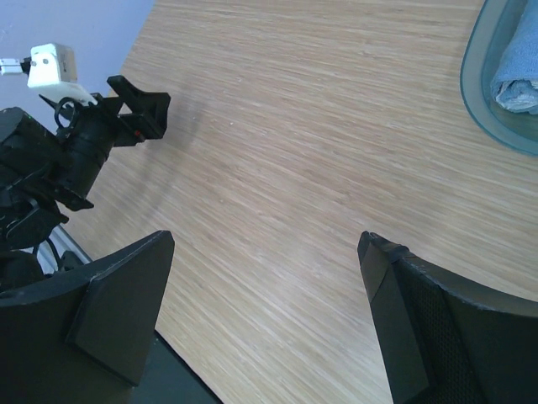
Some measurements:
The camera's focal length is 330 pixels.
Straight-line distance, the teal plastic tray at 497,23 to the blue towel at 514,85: 6.3 cm.
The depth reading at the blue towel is 27.4 cm.
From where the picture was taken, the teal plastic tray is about 29.0 cm away.
